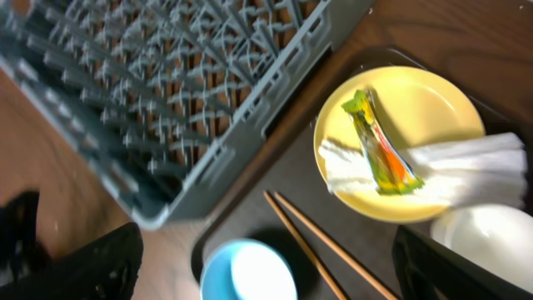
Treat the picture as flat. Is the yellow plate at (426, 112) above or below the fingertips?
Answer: In the picture, the yellow plate at (426, 112) is above the fingertips.
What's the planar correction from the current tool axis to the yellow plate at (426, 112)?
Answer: Go 19.6 cm right and 2.5 cm down.
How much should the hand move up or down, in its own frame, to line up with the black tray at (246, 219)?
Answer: The gripper should go 17.5 cm down.
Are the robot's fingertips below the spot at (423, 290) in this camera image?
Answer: No.
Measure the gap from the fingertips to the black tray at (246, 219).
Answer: 29.0 cm away.
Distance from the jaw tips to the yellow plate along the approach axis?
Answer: 24.5 cm along the approach axis.
